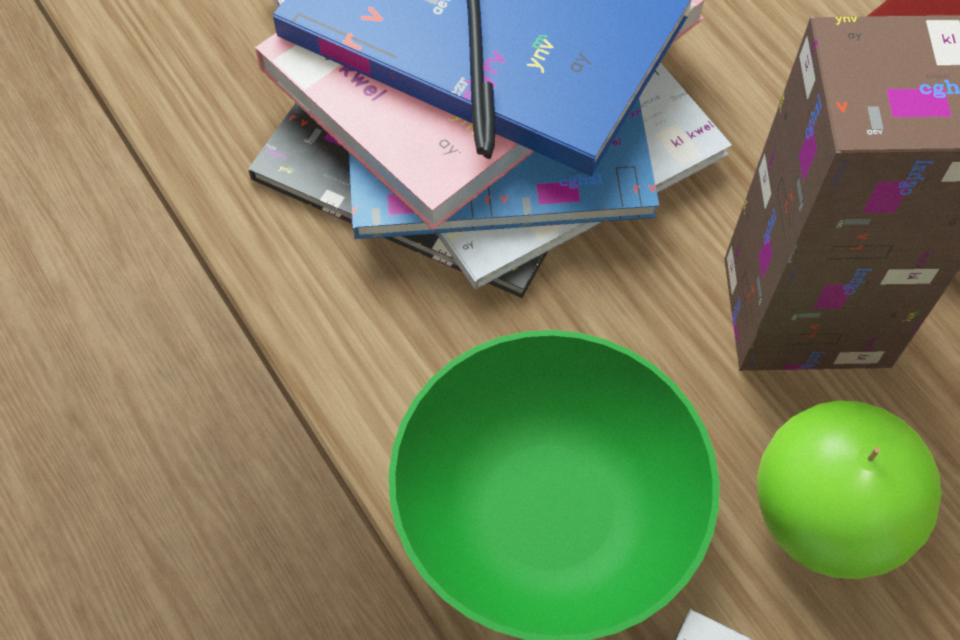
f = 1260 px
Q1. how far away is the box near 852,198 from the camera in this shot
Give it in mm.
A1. ~492mm

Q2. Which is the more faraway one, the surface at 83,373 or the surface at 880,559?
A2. The surface at 83,373

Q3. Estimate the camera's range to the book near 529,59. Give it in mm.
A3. ~635mm

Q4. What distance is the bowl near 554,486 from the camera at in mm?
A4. ~596mm

